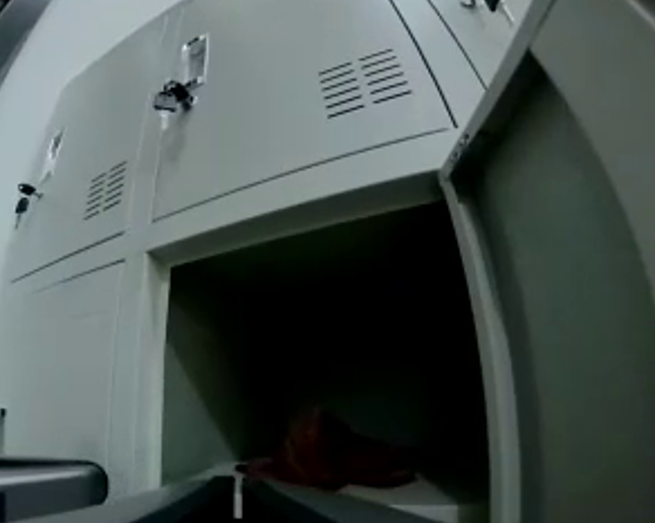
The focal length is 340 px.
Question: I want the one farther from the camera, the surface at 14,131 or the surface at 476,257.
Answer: the surface at 14,131

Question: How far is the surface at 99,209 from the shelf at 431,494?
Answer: ~16.6 inches

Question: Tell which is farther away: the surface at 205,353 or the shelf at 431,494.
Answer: the surface at 205,353

